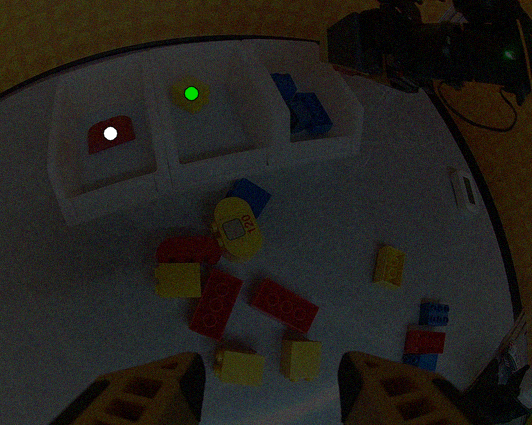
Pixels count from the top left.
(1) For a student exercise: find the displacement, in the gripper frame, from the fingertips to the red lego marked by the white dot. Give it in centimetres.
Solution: Left 16.8 centimetres, up 4.9 centimetres, forward 24.4 centimetres.
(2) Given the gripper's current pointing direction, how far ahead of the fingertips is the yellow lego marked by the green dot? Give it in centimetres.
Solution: ~29.1 centimetres.
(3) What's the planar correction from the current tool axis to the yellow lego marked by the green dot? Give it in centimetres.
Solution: Left 7.3 centimetres, up 8.4 centimetres.
